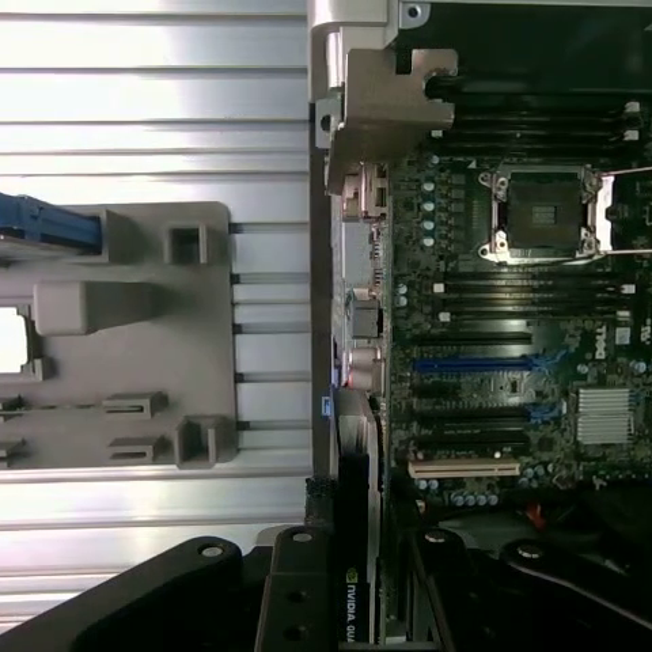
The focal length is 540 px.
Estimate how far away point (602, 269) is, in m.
0.416
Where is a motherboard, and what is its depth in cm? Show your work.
Location: (549, 345)
Edges: (548, 165), (548, 488)
Apparent size = 488 − 165 = 323 px
True size ≈ 25.5 cm
Distance from the camera = focal length × true size / apparent size = 540 × 25.5 / 323 = 42.6 cm
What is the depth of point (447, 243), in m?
0.409
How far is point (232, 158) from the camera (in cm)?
41.8
